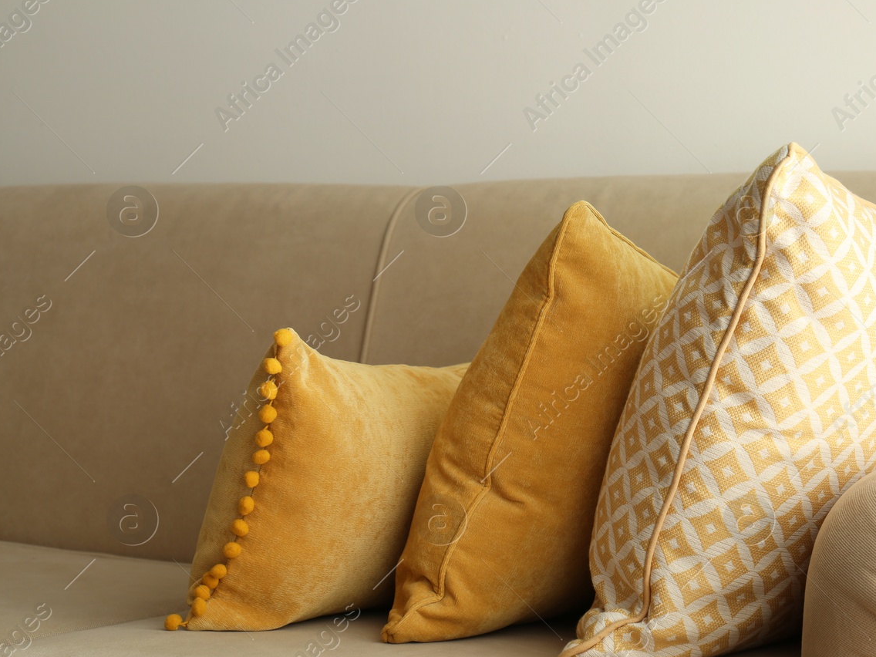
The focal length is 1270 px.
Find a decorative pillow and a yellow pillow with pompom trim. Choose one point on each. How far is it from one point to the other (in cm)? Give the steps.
Decorative pillow: pixel (767, 411), depth ≈ 96.6 cm
Yellow pillow with pompom trim: pixel (313, 489), depth ≈ 114.2 cm
Gap across the image ≈ 39.0 cm
Depth gap = 114.2 - 96.6 = 17.6 cm
Distance = √(gap across the image² + depth gap²) = √(39.0² + 17.6²) = 42.8 cm
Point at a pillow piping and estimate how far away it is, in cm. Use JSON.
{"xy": [687, 439], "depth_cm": 97.9}
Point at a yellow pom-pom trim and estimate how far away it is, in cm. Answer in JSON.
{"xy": [250, 481], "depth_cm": 112.8}
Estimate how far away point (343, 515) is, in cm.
116.2
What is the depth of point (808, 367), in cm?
96.3
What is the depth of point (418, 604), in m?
1.117
